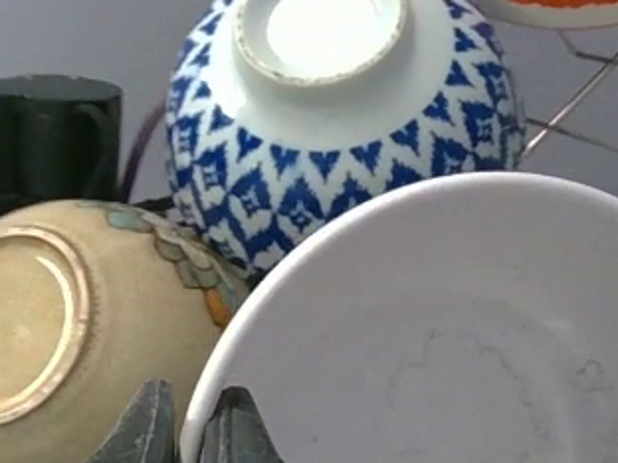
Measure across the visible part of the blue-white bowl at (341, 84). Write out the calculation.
Physical size ~ 10.2 cm
Opposite edges: (168, 158), (490, 24)
Size in the image = sqrt((490 - 168)**2 + (158 - 24)**2) = 349 px
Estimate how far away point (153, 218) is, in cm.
26.8
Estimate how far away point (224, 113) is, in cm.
24.5
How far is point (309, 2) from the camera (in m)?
0.24
